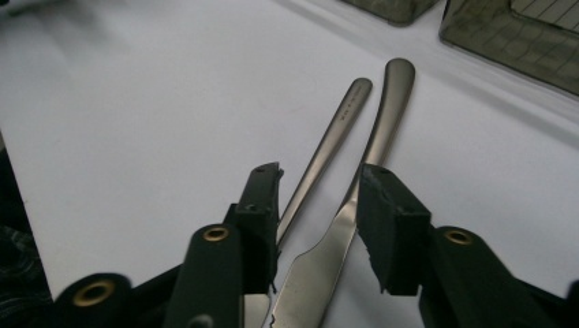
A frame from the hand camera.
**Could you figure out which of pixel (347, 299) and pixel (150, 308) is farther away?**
Pixel (347, 299) is deeper.

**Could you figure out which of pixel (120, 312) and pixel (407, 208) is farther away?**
Pixel (407, 208) is deeper.

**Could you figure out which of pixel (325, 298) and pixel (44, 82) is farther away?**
Pixel (44, 82) is deeper.

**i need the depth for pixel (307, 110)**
It's roughly 18.1 centimeters from the lens.

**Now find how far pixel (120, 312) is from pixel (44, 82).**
That's roughly 28.3 centimeters.

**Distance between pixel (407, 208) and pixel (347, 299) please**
That's roughly 6.8 centimeters.

